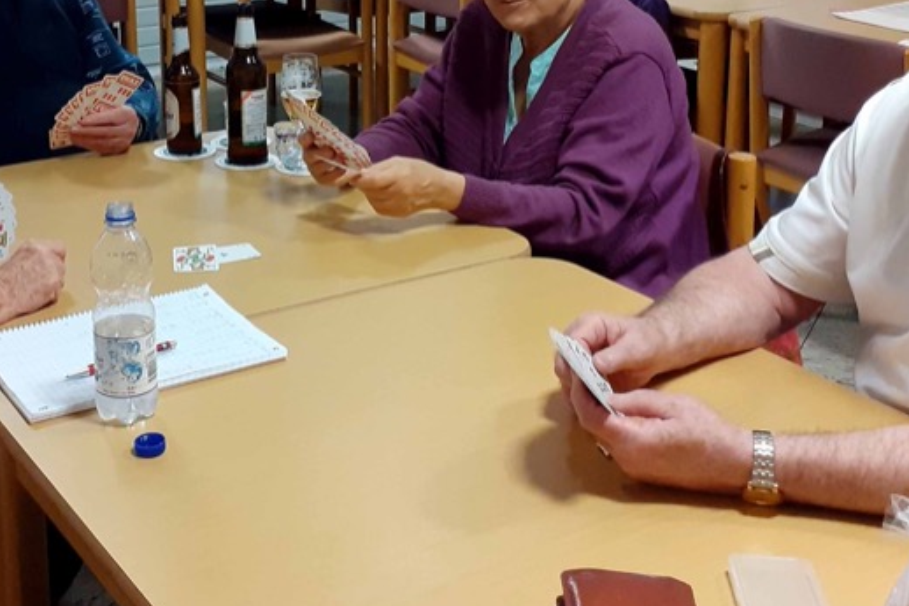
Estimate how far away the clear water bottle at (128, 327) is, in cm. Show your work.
Edges: (121, 201), (126, 426)
Actual size ≈ 23.9 cm
Size in the image = √((126 - 121)² + (426 - 201)²) = 225 px
Focal length ≈ 1380 px
Distance from the camera = focal length · actual size / size in the image = 1380 · 23.9 / 225 = 146.6 cm
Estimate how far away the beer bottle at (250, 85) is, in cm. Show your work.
Edges: (247, 3), (247, 168)
Actual size ≈ 29.2 cm
Size in the image = 168 - 3 = 165 px
Distance from the camera = focal length · actual size / size in the image = 1380 · 29.2 / 165 = 244.2 cm
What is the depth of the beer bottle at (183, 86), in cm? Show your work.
Edges: (179, 14), (184, 157)
Actual size ≈ 26.1 cm
Size in the image = √((184 - 179)² + (157 - 14)²) = 143 px
Distance from the camera = focal length · actual size / size in the image = 1380 · 26.1 / 143 = 251.9 cm
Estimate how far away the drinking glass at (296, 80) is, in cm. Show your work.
Edges: (314, 53), (314, 109)
Actual size ≈ 9.9 cm
Size in the image = 109 - 53 = 56 px
Distance from the camera = focal length · actual size / size in the image = 1380 · 9.9 / 56 = 244.0 cm
